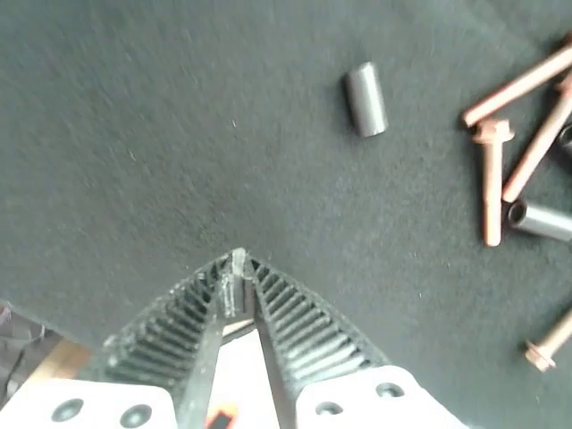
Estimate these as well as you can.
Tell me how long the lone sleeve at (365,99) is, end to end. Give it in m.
It measures roughly 0.038 meters.
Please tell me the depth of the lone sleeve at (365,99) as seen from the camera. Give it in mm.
I'd say 222 millimeters.
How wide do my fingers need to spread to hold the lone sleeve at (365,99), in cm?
My estimate is 1.8 centimeters.
